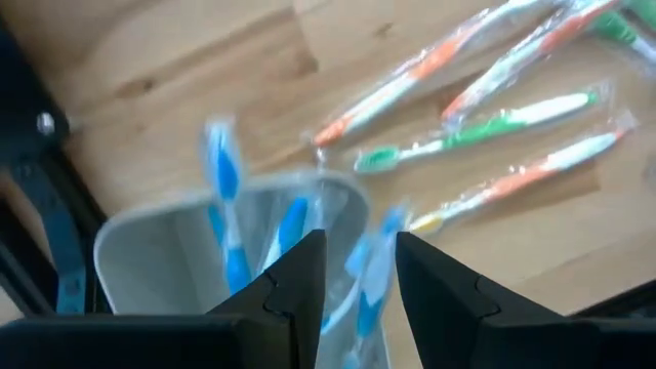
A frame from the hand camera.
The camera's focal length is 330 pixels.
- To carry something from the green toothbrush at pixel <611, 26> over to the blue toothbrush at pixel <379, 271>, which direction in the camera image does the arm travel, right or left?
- Left
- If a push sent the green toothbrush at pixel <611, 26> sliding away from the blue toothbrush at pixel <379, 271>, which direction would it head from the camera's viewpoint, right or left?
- Right
